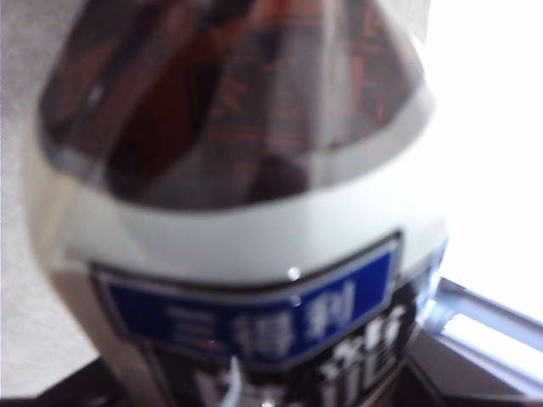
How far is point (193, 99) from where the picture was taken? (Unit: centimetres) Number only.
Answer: 14.0
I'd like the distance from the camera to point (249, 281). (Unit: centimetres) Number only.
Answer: 8.7
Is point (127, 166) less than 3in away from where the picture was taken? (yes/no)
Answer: no
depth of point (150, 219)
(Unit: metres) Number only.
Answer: 0.114
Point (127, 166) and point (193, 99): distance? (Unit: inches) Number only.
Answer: 1.3
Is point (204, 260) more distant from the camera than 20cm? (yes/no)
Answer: no
